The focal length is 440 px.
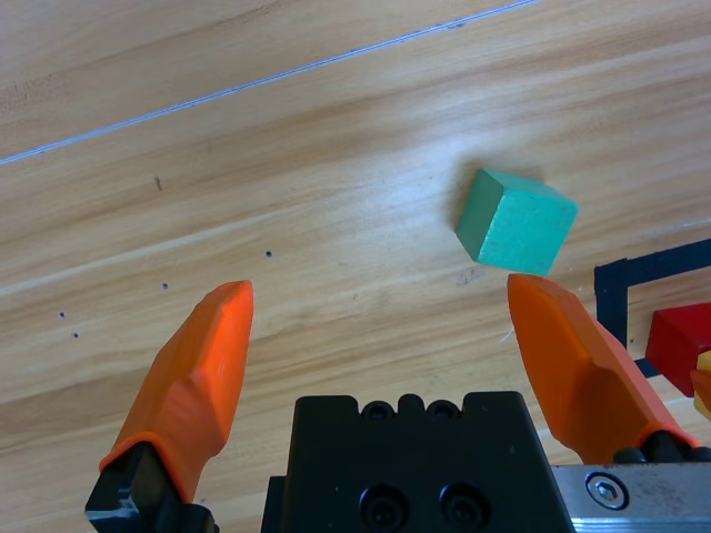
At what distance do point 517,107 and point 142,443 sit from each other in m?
0.22

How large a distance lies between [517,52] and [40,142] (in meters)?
0.25

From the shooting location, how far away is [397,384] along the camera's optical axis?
303 mm

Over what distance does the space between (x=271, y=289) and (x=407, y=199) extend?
0.10m

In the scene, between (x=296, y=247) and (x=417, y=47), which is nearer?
(x=417, y=47)

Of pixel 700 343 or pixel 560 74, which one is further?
pixel 700 343

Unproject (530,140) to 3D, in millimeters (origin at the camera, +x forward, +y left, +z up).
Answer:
(233, -94, 69)

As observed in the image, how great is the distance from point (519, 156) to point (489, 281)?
0.08 metres

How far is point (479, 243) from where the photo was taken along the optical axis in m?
0.22

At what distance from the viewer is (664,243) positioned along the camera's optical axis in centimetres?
26.3

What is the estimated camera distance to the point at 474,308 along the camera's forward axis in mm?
278

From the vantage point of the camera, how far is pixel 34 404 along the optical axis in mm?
298

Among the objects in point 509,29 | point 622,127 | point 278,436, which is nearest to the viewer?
point 509,29

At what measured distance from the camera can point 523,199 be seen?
0.20 meters

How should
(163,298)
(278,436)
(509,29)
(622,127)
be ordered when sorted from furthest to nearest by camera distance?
(278,436)
(163,298)
(622,127)
(509,29)

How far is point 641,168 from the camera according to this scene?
9.52 inches

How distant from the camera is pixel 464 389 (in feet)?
1.01

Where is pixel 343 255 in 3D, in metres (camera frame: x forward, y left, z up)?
(0.259, 0.006, 0.008)

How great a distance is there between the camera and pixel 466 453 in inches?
2.66

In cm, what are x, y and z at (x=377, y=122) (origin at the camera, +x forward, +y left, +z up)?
(22.6, -1.2, 7.6)

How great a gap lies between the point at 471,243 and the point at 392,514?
18.2 centimetres

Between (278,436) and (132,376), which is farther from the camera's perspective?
(278,436)
